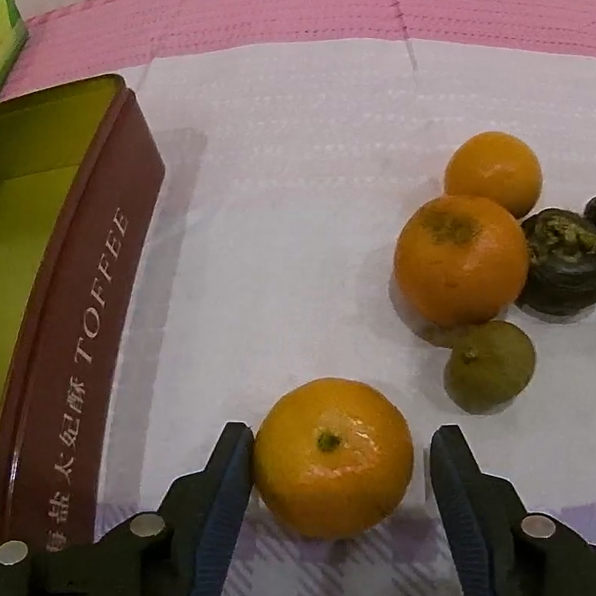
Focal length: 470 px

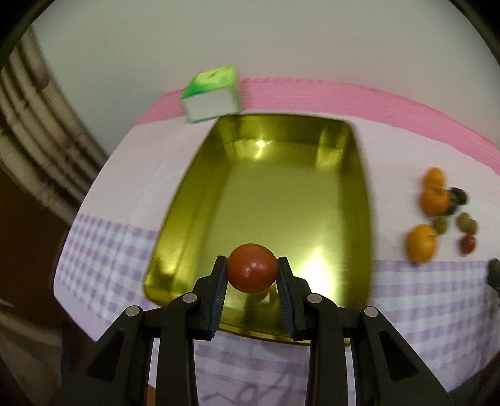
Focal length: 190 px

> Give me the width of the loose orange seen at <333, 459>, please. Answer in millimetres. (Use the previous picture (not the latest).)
I'd estimate 41 millimeters.
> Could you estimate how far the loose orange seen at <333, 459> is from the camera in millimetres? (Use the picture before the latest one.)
Roughly 105 millimeters from the viewpoint.
